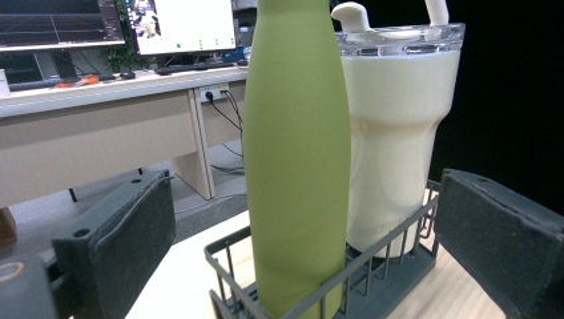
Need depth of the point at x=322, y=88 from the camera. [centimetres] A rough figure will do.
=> 15
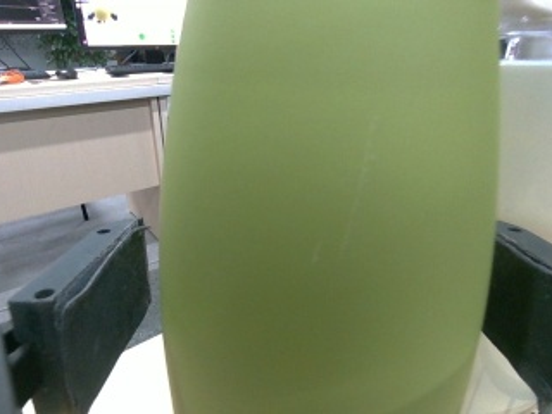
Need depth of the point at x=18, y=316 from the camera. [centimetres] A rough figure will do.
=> 6
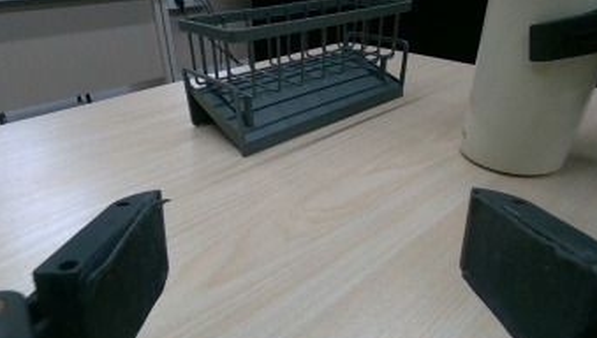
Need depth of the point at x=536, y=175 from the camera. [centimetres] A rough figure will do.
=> 30
